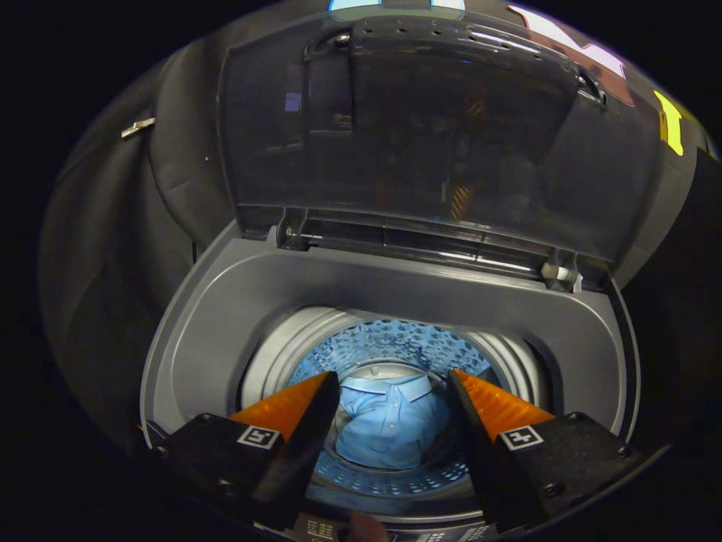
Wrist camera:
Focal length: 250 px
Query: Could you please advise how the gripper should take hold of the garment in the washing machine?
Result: Pinch a fold of the fabric gently and lift it slowly straight up, keeping it clear of the drum's rim.
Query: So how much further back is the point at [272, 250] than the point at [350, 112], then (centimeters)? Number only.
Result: 6.7
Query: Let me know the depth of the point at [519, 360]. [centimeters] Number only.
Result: 17.4
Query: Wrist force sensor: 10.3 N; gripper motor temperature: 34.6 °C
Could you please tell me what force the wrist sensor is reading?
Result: 10.3 N
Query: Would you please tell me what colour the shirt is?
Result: The shirt is light blue.
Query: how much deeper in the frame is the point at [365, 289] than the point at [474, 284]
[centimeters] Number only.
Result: 2.7
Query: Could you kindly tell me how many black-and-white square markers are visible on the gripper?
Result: There are two square markers, one on each side of the gripper.
